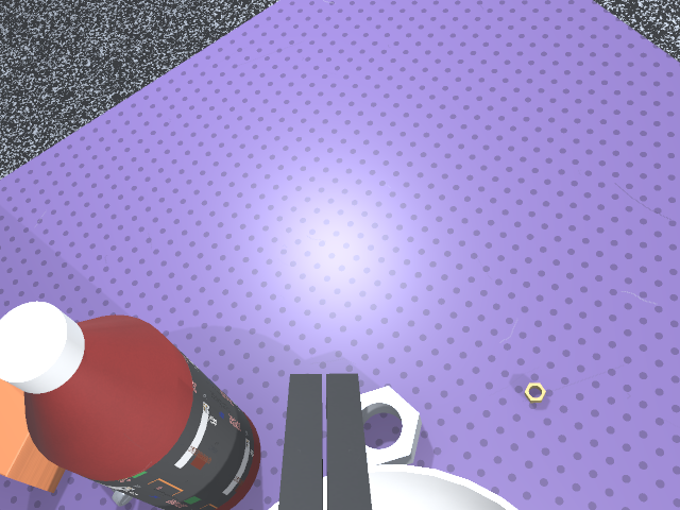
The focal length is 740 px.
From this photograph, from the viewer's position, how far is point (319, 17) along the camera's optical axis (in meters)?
0.562

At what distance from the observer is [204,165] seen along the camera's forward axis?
516 mm

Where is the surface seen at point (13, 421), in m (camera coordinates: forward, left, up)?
(0.395, 0.176, -0.090)

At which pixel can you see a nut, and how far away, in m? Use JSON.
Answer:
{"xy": [401, 410], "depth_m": 0.393}

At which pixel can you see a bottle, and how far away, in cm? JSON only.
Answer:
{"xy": [125, 408], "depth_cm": 28.1}

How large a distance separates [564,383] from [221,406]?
0.186 m

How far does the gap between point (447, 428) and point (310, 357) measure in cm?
9.0

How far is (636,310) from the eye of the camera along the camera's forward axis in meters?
0.417

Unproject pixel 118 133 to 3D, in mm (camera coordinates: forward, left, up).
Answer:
(544, 164, 90)

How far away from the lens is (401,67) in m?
0.526

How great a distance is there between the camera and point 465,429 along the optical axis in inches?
15.85

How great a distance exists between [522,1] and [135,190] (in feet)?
1.011

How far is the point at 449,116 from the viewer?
50.0cm

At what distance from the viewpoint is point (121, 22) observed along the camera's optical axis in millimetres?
1556

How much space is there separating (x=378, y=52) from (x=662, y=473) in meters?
0.331

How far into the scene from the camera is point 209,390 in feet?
1.132
